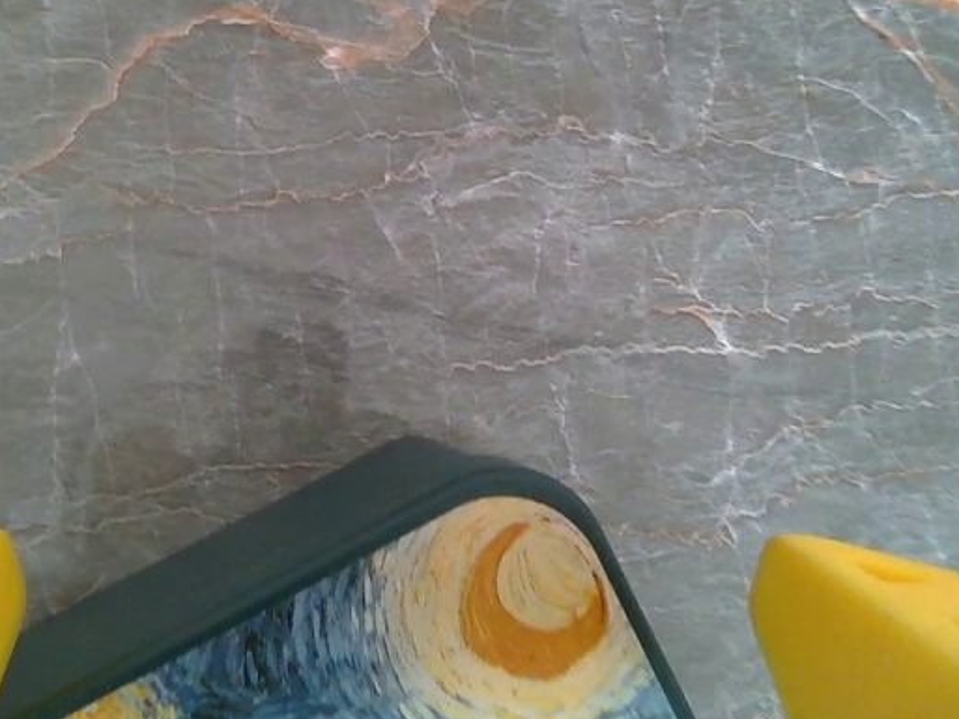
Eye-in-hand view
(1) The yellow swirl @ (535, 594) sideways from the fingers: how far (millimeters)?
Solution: Right 19 millimeters
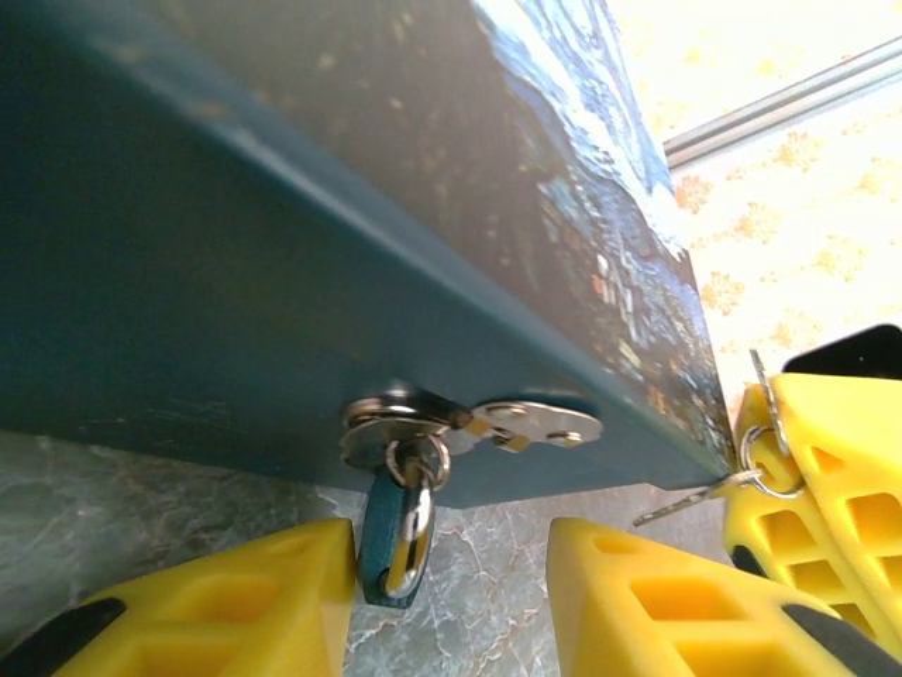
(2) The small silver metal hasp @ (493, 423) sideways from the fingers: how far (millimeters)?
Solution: Right 5 millimeters
